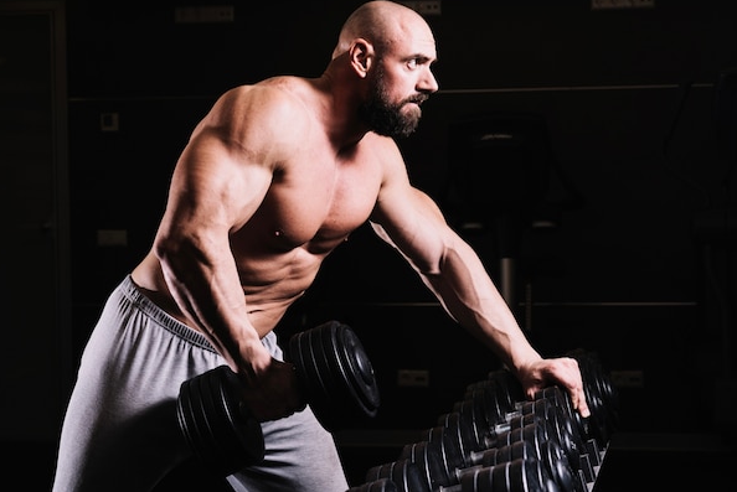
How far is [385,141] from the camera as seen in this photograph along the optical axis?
8.22ft

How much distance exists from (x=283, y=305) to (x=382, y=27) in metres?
0.66

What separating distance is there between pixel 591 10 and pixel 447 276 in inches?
132

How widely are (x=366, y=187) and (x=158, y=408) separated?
24.4 inches

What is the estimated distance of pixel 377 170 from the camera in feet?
7.81

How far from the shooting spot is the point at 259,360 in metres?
1.84

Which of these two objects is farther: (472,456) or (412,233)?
(412,233)

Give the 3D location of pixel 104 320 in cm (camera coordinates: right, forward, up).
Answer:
(-54, 229, -15)

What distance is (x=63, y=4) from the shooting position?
581 centimetres

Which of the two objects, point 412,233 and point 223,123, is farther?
point 412,233

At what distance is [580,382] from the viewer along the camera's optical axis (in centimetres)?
232

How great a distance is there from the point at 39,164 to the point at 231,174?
4201mm

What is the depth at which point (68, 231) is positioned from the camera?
5841 millimetres

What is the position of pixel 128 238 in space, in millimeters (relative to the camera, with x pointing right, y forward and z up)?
(-1249, 5777, 39)

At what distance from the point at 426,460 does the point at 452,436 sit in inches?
10.0

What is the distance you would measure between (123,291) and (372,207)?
0.55 m

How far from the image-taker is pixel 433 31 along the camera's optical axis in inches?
217

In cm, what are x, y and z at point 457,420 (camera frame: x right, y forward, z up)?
(17, 216, -34)

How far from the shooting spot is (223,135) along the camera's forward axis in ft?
6.59

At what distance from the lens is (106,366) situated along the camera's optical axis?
87.3 inches

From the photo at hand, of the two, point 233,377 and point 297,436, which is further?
point 297,436
